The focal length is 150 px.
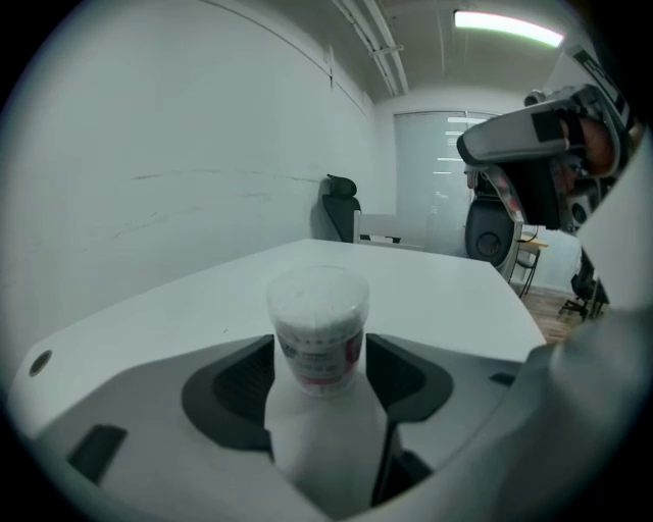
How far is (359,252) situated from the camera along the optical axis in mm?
409

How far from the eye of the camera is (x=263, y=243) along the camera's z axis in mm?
748

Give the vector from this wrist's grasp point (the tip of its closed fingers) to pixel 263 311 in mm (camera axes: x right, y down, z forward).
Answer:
(-88, 13, 79)

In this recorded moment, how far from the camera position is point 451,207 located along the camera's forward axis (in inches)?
69.89

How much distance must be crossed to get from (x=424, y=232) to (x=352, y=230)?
0.59 meters

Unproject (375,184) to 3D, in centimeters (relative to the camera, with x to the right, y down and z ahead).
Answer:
(76.2, -114.7, 208.0)

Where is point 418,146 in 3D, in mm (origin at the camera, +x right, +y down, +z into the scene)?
(1372, -1676, 1722)

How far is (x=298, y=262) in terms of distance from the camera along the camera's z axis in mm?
355

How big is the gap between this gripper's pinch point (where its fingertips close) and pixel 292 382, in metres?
0.06

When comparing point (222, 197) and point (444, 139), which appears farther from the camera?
point (444, 139)

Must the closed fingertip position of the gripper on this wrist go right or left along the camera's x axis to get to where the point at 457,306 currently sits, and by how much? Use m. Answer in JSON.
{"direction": "right", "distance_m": 0.173}

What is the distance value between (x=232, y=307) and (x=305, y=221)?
2.808 ft

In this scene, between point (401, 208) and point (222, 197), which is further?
point (401, 208)

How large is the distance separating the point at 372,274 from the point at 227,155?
0.72 metres

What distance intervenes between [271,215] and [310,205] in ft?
1.07

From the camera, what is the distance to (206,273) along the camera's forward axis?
0.30 meters

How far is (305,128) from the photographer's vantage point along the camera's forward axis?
81.9 centimetres

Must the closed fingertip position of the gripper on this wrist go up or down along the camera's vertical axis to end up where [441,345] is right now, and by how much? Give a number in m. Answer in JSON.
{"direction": "down", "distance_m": 0.031}

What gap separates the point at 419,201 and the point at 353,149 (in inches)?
51.46

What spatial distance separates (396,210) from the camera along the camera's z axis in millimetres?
2211

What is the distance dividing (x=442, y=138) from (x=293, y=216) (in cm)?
245.1

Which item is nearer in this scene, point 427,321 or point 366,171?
point 427,321

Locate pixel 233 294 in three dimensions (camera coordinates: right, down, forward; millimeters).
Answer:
(-149, 54, 226)

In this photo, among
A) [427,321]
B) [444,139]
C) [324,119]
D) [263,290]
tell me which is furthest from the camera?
[444,139]

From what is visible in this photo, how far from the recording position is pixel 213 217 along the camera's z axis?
52.2cm

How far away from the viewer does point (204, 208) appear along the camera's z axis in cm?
48.5

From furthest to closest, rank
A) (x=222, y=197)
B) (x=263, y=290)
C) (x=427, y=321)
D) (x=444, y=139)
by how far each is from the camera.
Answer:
(x=444, y=139), (x=222, y=197), (x=263, y=290), (x=427, y=321)
